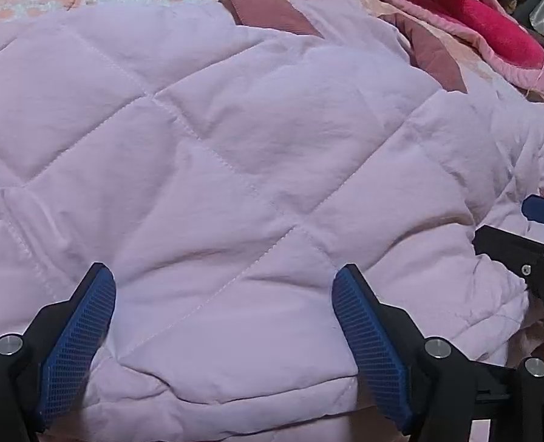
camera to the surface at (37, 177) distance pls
4.1 inches from the camera.
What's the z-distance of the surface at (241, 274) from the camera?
About 4.4 inches from the camera.
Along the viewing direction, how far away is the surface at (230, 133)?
About 5.1 inches.
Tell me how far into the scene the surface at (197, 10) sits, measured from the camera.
8.9 inches from the camera.
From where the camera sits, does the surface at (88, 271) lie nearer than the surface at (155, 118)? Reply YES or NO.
YES
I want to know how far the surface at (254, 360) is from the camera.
Depth: 3.8 inches.
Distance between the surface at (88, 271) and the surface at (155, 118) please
approx 2.3 inches
